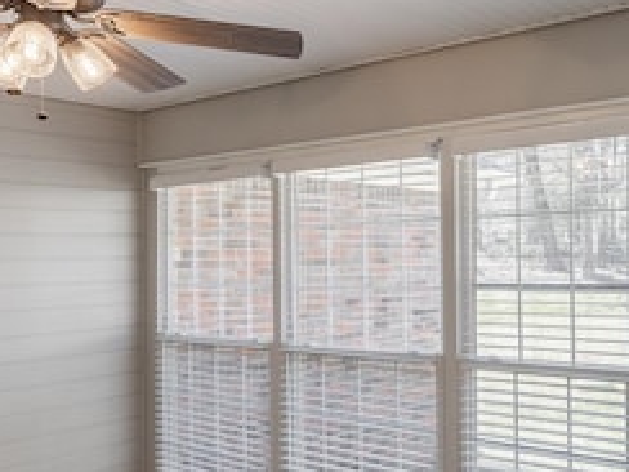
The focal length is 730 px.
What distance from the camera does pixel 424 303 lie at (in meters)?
3.34

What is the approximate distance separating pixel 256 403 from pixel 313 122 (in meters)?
1.58

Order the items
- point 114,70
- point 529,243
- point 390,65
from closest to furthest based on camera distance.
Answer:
point 114,70 → point 529,243 → point 390,65

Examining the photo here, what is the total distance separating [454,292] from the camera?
10.5 ft

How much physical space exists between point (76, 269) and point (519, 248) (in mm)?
2842

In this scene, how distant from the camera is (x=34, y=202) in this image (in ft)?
15.1

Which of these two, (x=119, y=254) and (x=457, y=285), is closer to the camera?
(x=457, y=285)

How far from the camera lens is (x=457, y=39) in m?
3.17

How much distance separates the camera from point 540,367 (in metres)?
2.86

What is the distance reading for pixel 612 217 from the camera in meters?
2.64

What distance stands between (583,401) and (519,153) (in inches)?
41.4

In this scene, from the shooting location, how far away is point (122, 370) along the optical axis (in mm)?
4911

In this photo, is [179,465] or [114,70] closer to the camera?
[114,70]

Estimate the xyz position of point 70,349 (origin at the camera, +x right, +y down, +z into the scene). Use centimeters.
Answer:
(-136, 69, 471)

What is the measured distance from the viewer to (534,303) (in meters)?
2.89

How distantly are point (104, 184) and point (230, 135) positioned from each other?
97cm

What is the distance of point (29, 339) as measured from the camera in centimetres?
455

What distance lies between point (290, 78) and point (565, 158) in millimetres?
1700

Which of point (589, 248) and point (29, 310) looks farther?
point (29, 310)

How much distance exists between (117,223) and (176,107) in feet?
2.66

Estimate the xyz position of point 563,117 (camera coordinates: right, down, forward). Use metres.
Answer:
(1.00, -0.48, 2.82)

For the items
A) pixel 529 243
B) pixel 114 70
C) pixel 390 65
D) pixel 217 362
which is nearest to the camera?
pixel 114 70

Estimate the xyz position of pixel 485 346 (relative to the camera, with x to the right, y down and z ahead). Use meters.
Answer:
(0.75, 0.48, 3.08)
